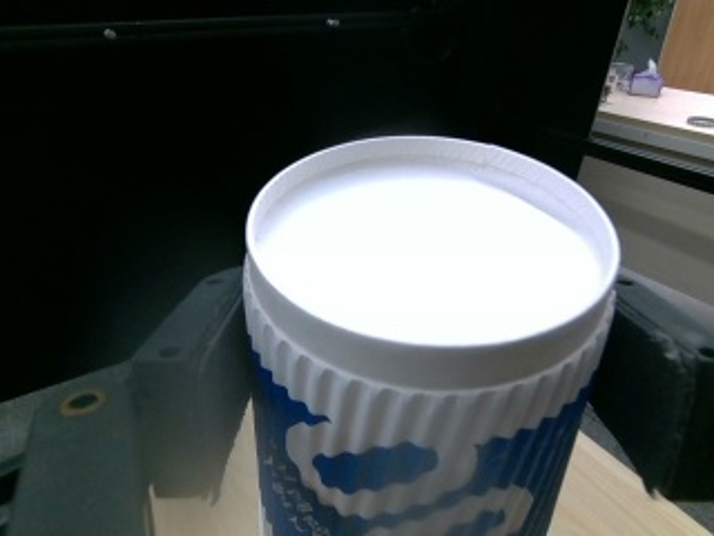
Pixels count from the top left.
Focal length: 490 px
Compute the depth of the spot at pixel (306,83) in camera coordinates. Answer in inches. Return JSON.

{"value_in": 49.0}

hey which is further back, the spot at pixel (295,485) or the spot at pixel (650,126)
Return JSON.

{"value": "spot at pixel (650,126)"}

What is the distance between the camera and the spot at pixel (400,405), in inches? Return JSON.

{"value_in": 2.5}

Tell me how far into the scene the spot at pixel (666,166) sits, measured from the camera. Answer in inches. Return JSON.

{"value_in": 44.2}

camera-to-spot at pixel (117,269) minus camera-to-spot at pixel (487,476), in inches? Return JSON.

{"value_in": 47.3}

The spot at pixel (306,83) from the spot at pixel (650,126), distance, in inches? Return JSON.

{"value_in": 42.2}

